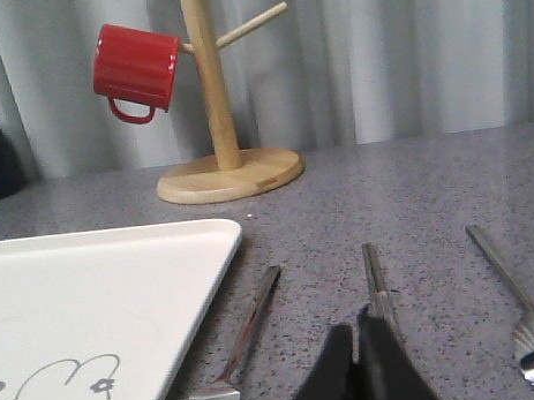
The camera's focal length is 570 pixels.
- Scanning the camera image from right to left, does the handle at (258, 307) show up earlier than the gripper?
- no
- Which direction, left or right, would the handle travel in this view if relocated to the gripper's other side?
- right
